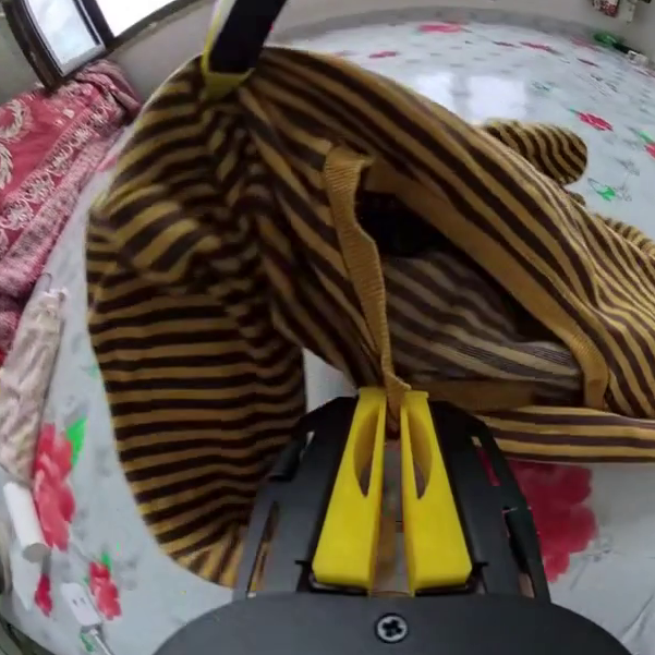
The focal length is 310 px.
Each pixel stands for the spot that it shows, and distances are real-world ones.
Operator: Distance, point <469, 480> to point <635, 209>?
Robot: ~41.8 cm.
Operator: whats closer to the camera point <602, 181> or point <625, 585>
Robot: Point <625, 585>.
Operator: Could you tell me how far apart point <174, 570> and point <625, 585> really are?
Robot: ~38.7 cm.
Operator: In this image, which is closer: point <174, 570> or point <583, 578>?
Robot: Point <583, 578>.
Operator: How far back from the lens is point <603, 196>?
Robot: ~25.7 cm.
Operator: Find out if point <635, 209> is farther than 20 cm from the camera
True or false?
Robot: True.
